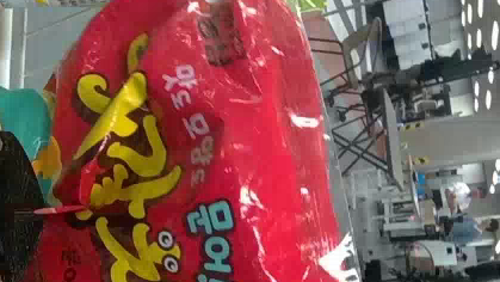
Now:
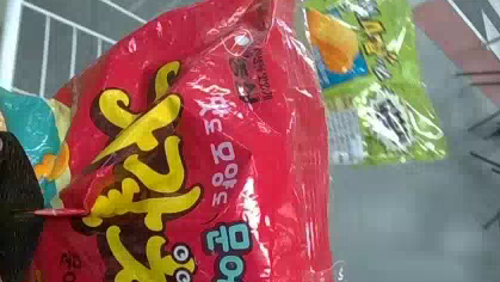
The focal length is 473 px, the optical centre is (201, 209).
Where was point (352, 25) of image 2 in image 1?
out of view
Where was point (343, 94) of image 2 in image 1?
out of view
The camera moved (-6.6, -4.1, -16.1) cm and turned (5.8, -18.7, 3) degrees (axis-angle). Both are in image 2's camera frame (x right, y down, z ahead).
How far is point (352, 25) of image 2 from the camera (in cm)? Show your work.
In image 1: out of view, so can't triangulate
Depth by eye ≈ 38.2 cm
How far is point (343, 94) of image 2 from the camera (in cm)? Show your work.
In image 1: out of view, so can't triangulate
Depth by eye ≈ 37.9 cm
